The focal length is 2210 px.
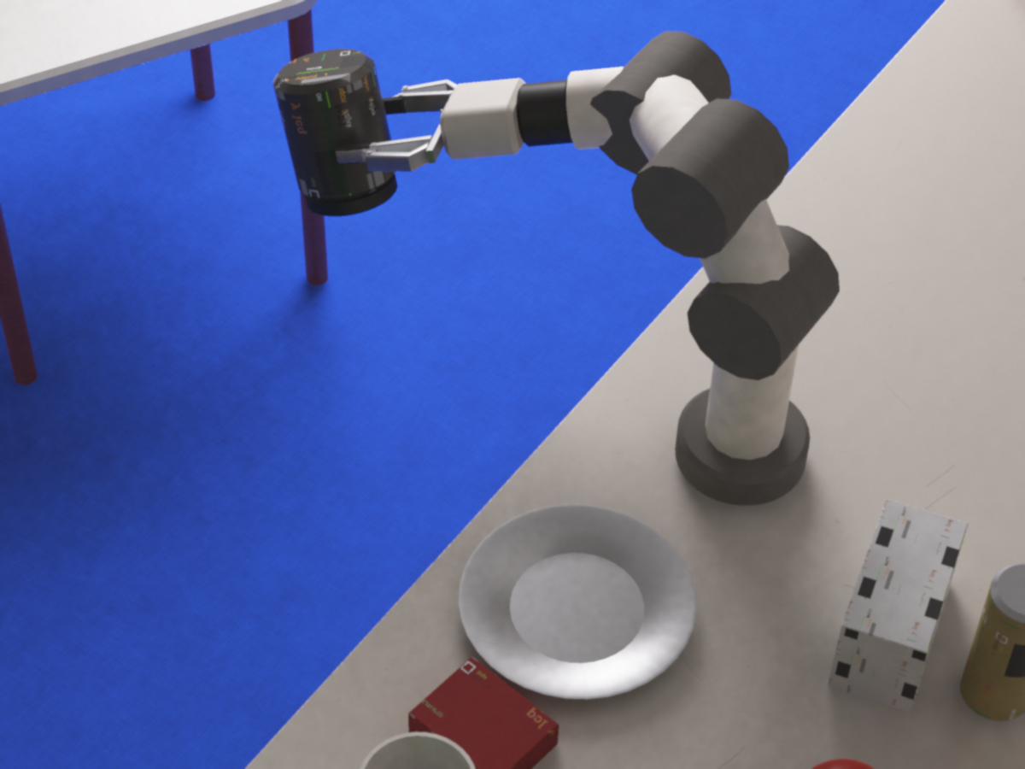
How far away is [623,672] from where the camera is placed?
1.663m

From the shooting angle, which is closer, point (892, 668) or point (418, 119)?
point (892, 668)

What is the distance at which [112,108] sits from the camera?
2970 mm

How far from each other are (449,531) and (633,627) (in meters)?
0.833

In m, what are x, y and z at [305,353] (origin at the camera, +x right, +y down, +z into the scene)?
(-0.252, -0.038, 2.689)

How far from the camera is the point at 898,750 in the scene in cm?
163.7

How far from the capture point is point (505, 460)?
258.6 centimetres

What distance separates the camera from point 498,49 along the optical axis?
3065 mm

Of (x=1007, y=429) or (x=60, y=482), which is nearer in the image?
(x=1007, y=429)

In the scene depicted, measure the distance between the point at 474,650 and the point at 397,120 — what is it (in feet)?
4.593

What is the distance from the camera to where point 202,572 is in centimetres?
247.2

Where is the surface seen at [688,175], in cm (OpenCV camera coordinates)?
(12.5, -14.8, 156.9)

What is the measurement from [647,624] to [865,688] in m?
0.172

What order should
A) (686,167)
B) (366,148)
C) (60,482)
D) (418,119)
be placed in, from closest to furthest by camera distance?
1. (686,167)
2. (366,148)
3. (60,482)
4. (418,119)

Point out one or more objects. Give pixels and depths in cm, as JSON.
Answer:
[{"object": "plate", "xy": [577, 601], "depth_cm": 171.4}]

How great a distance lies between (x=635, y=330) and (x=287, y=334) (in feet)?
1.400

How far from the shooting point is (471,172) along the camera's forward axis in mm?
2904

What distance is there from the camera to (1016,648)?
158.0cm
